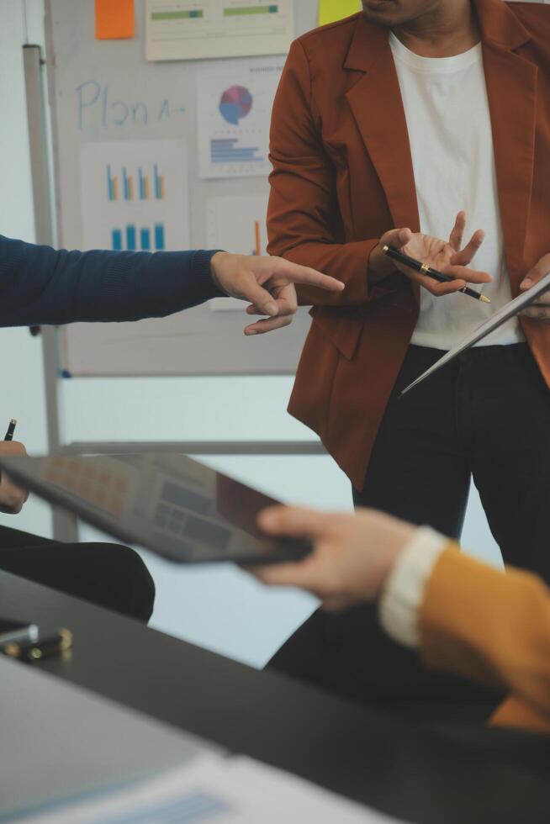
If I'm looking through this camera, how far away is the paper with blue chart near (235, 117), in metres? 2.92 m
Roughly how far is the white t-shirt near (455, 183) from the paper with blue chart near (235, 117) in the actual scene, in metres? 1.00 m
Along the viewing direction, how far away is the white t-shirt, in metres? 2.03 m
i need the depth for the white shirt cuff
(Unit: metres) 1.16 m
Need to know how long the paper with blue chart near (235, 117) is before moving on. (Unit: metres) 0.25 m
